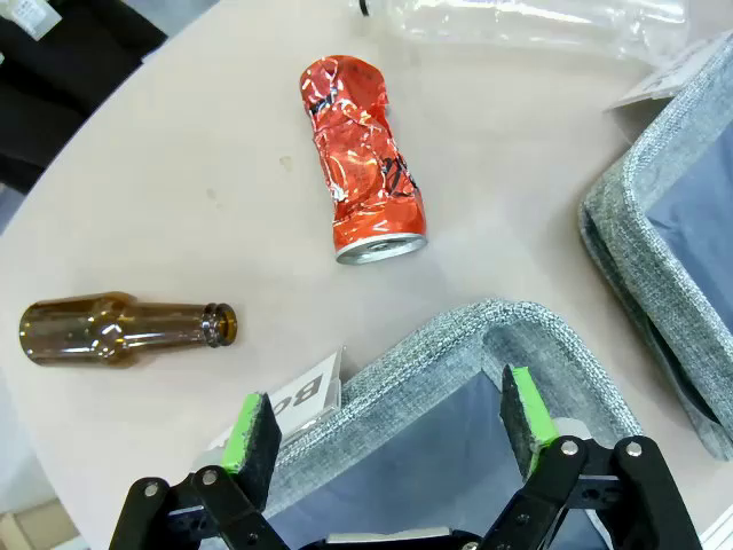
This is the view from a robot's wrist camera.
[request] Please compute the straight-line distance between the point at (639, 478) and the point at (166, 183). Report lengths in inches.
[reply] 12.8
[request] i need the depth for the point at (166, 183)
Report lengths in inches.
[reply] 11.2
[request] depth from camera for the point at (387, 73)
Report lengths in inches.
[reply] 10.4
[request] how far is it the point at (129, 258) to the point at (387, 73)
Report lengths in inches.
[reply] 9.2
[request] how about the point at (194, 258), is it farther than 20 inches from the camera
[reply] No.
[request] The point at (482, 55) nearer to the lens than the point at (639, 478)?
[reply] No.
[request] Please estimate how far the point at (194, 258) lies from the point at (300, 206). Report lengths in inches.
[reply] 3.3
